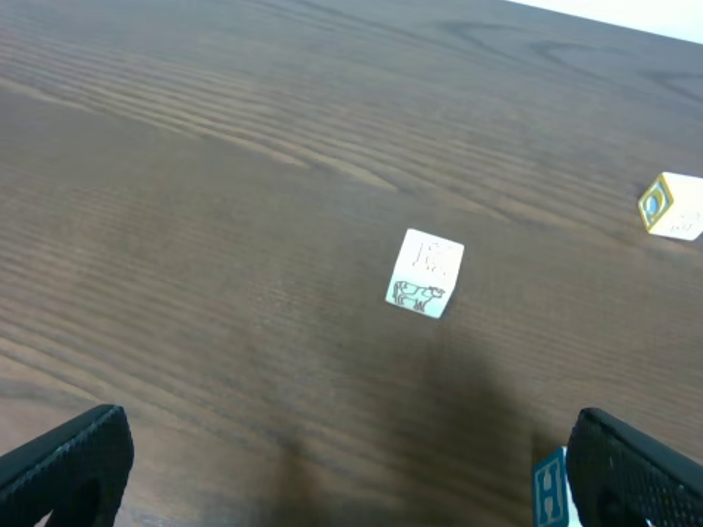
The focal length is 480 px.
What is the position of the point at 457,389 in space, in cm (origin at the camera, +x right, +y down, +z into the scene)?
(5.0, 6.0, 22.7)

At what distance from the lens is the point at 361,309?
0.249 metres

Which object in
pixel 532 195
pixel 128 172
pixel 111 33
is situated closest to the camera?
pixel 128 172

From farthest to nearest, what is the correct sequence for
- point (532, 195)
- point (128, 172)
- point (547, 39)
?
point (547, 39)
point (532, 195)
point (128, 172)

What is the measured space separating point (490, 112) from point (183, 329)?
0.283 metres

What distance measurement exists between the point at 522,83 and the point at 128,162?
1.051ft

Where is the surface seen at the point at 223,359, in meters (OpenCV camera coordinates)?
(-0.060, 0.045, 0.222)

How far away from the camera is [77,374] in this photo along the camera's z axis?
210mm

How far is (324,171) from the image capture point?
12.28 inches

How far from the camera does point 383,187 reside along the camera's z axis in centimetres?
30.8

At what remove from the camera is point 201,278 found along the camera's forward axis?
0.817ft

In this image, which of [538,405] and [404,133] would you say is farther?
[404,133]

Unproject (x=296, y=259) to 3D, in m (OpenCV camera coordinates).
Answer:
(-0.030, -0.002, 0.264)

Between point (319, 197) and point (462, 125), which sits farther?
point (462, 125)

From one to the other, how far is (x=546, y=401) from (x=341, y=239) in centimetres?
13.6

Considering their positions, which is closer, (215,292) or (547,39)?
(215,292)

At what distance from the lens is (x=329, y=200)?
0.296 metres

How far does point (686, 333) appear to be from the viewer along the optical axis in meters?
0.264

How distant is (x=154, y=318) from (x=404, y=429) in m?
0.130

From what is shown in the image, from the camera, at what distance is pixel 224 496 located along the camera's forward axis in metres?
0.187

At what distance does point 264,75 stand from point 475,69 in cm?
18.2

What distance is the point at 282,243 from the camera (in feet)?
0.887

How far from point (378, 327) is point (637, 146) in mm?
274
